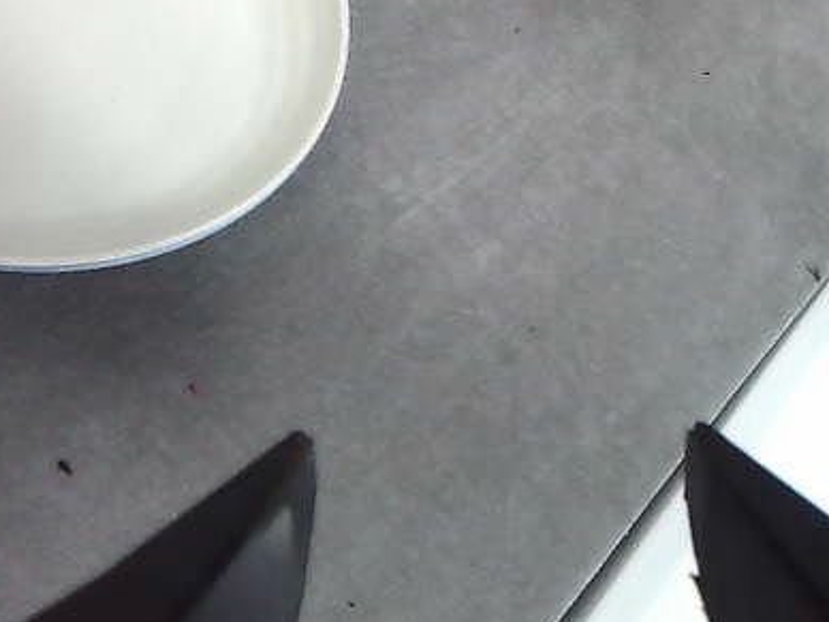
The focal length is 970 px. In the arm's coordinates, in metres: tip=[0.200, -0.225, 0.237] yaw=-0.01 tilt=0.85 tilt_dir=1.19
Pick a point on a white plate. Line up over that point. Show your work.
White plate: at (82, 9)
Spot straight below the gripper: (245, 577)
Error right in the picture ≈ -0.077 m
Error up in the picture ≈ 0.180 m
Picture right, in the arm's axes = (cos(yaw), sin(yaw)) = (cos(-0.01), sin(-0.01)) = (1.000, -0.010)
Picture up, in the arm's axes = (-sin(yaw), cos(yaw)) = (0.010, 1.000)
Move = error right × picture right + error up × picture up = -0.077 × (1.000, -0.010) + 0.180 × (0.010, 1.000) = (-0.075, 0.181) m
New position = tip + move = (0.200, -0.225) + (-0.075, 0.181) = (0.125, -0.044) m
Distance to move = √((-0.075)² + 0.181²) = 0.196 m
Lined up before moving (within 0.02 m)? 0.196 ≥ 0.02, so no
